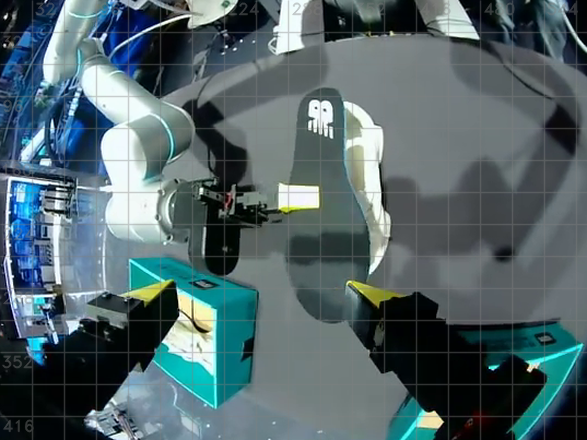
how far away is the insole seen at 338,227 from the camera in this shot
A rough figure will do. 213 millimetres
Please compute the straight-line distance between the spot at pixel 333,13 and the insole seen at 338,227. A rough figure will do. 1065 millimetres
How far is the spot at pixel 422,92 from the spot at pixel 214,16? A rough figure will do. 1839 millimetres
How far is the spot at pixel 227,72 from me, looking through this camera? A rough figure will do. 582 millimetres
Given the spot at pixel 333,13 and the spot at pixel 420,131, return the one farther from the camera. The spot at pixel 333,13
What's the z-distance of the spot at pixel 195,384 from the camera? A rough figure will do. 453 millimetres
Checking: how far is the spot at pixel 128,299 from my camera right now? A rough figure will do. 69 millimetres
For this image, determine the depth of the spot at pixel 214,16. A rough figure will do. 1233 millimetres
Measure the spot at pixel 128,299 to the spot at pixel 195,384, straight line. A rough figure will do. 589 millimetres
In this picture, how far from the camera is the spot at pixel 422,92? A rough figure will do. 359 millimetres
